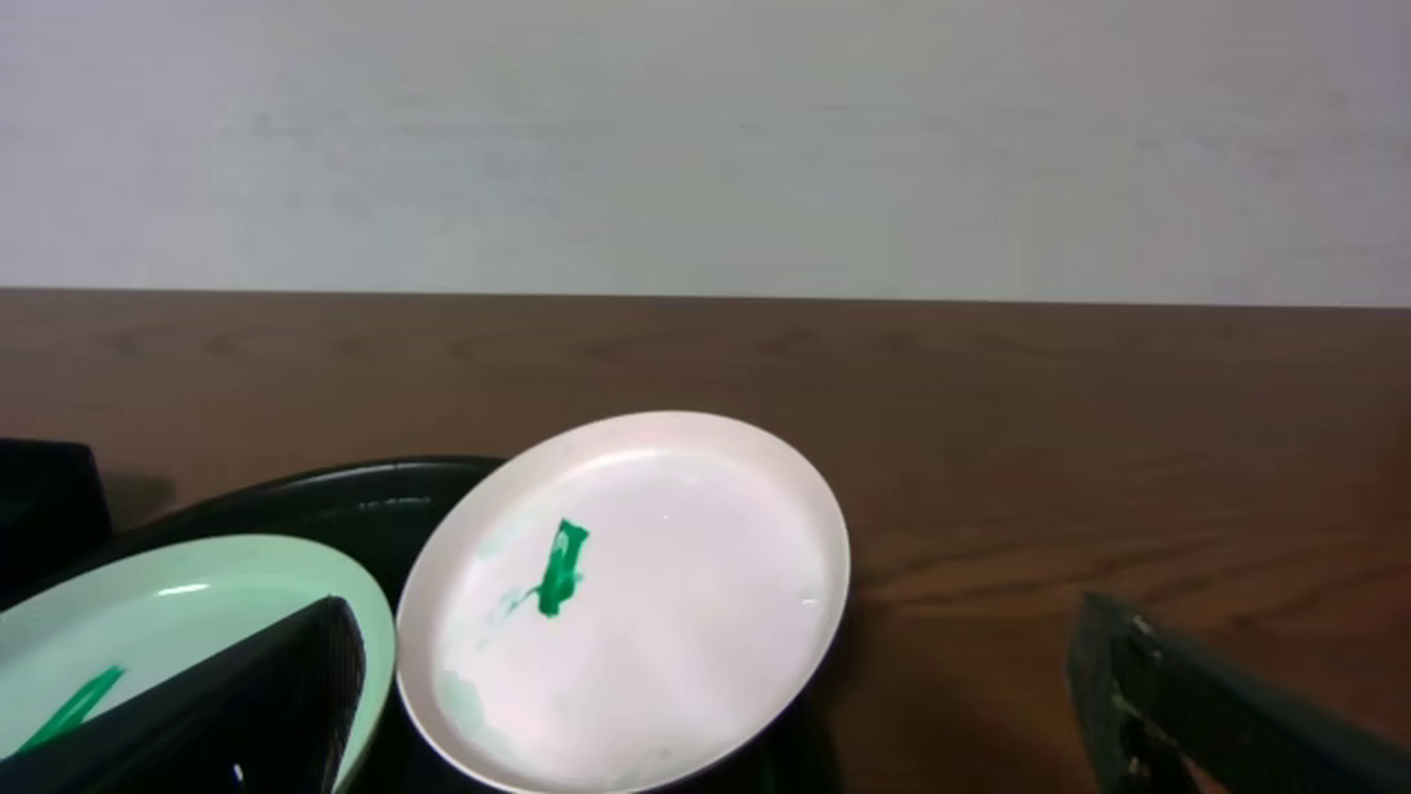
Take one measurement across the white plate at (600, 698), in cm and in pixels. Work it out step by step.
Real span ≈ 17.4 cm
Edge pixels: (402, 602), (843, 602)
Span in pixels = 843 − 402 = 441 px
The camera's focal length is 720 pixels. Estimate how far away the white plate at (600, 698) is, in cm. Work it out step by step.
Depth = focal length × real span / span in pixels = 720 × 17.4 / 441 = 28.4 cm
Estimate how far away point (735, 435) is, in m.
0.333
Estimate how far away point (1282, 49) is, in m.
0.467
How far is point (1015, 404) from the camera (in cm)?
44.5
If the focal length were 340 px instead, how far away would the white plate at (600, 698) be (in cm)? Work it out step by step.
Depth = focal length × real span / span in pixels = 340 × 17.4 / 441 = 13.4 cm
